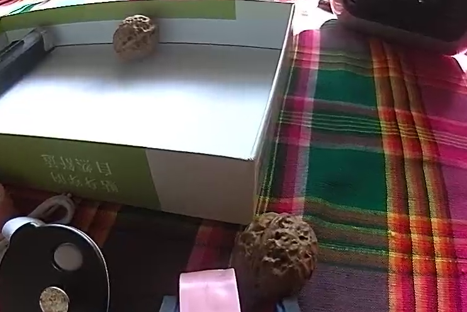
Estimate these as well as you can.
If the dark disc and the walnut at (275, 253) were packed into a tray keeping their left-to-right order from the photo, which end would the dark disc go in, right or left?
A: right B: left
B: left
Suppose a detector swapped the horizontal pixel positions of the walnut and the dark disc, with x growing rightward. Would the x-value it gives the dark disc be too small or too large?
A: too large B: too small
A: too large
